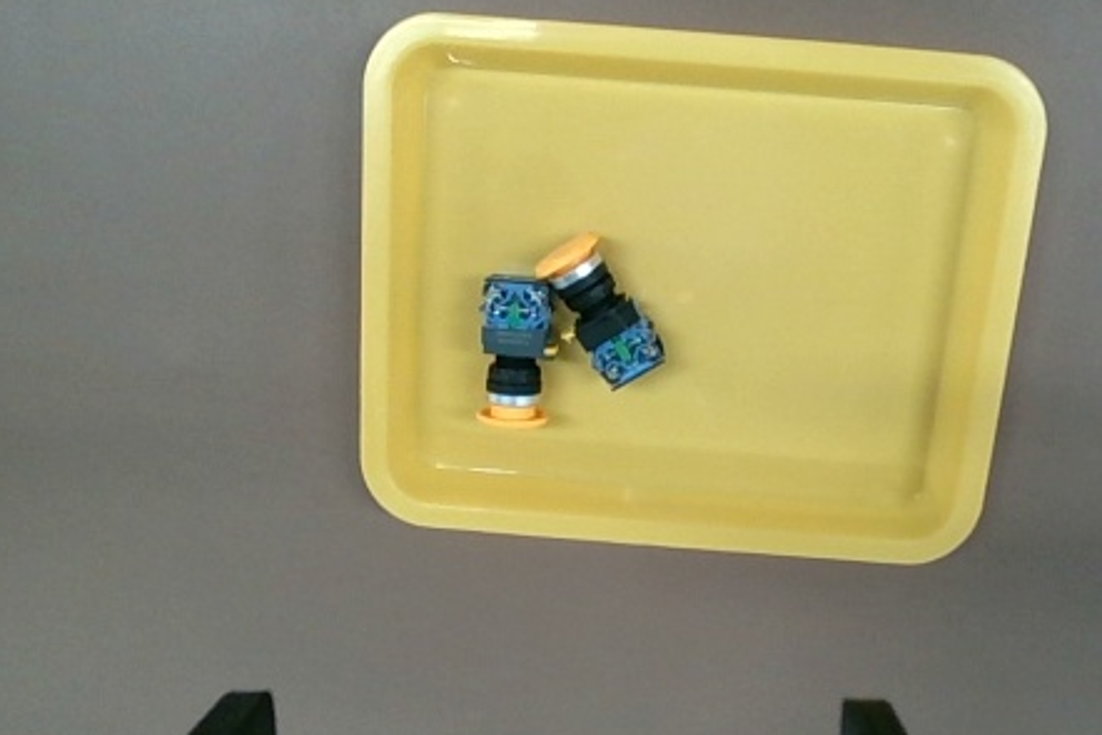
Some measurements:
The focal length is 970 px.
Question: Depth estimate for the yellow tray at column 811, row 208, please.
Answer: 19.9 inches

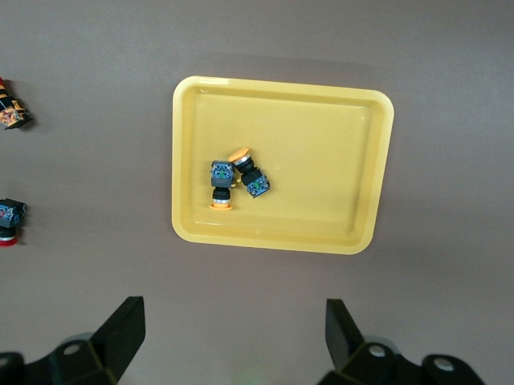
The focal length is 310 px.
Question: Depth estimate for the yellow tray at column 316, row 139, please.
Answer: 19.9 inches

